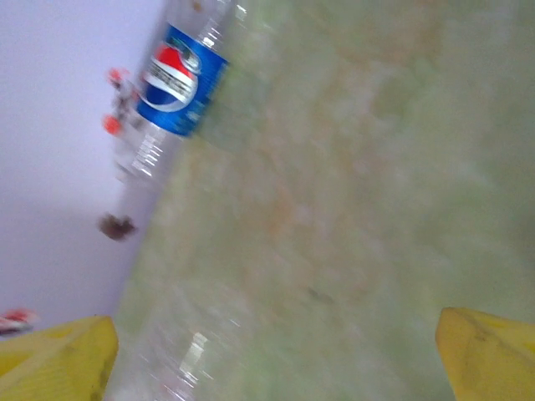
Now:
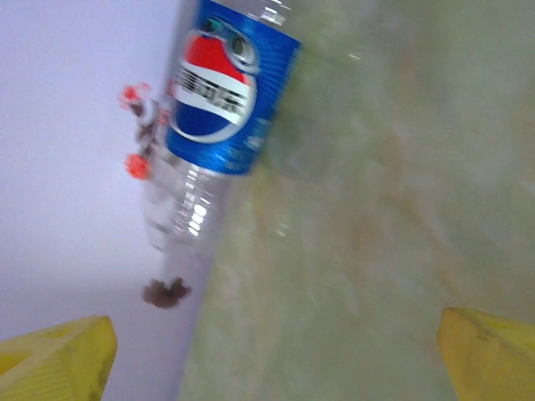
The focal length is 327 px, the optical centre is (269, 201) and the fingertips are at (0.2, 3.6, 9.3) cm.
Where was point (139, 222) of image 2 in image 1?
[107, 164]
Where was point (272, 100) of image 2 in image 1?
[207, 92]
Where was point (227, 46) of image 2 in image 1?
[182, 55]
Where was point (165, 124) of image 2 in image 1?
[136, 98]
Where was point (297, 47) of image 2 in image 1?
[224, 63]
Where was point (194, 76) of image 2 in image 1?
[159, 68]
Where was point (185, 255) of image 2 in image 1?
[139, 189]
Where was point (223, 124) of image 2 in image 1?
[175, 101]
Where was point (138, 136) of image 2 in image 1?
[115, 104]
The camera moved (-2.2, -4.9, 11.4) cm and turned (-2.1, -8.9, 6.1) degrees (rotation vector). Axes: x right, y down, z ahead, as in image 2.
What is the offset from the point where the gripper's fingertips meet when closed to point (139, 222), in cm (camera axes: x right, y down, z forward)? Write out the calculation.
Match in image 1: (107, 164)
Lens distortion: small
Without the rotation = (107, 164) rotated by (2.1, 8.9, -6.1) degrees = (162, 168)
Shift in y = 168 - 222 = -54 px
Pixels from centre = 168 - 201 = -33 px
Depth = (focal length * move down - pixels from centre * move ahead) / shift = (327 * (-4.9) - (-33) * 11.4) / (-54) = (-1602.3 - (-376.2)) / (-54) = -1226.1 / (-54) = 22.7 cm
Right of the camera = (x - centre x) * depth / focal length = (139 - 269) * 22.7 / 327 = -9.0 cm
Down from the camera = (y - centre y) * depth / focal length = (222 - 201) * 22.7 / 327 = 1.5 cm
From the fingertips = (right, down, depth) - fingertips = (-9.0, 1.5, 22.7) - (0.2, 3.6, 9.3) = (-9.2, -2.1, 13.4) cm
Is that point where the fingertips would close? no
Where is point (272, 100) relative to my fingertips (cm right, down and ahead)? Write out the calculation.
Match in image 1: (207, 92)
Lens distortion: small
Without the rotation = (207, 92) rotated by (2.1, 8.9, -6.1) degrees = (246, 85)
Shift in x = 246 - 272 = -26 px
Pixels from centre = 246 - 269 = -23 px
Depth = (focal length * move right - pixels from centre * move ahead) / shift = (327 * (-2.2) - (-23) * 11.4) / (-26) = (-719.4 - (-262.2)) / (-26) = -457.2 / (-26) = 17.6 cm
Right of the camera = (x - centre x) * depth / focal length = (272 - 269) * 17.6 / 327 = 0.2 cm
Down from the camera = (y - centre y) * depth / focal length = (100 - 201) * 17.6 / 327 = -5.4 cm
From the fingertips = (right, down, depth) - fingertips = (0.2, -5.4, 17.6) - (0.2, 3.6, 9.3) = (0.0, -9.0, 8.3) cm
Is that point where the fingertips would close? no
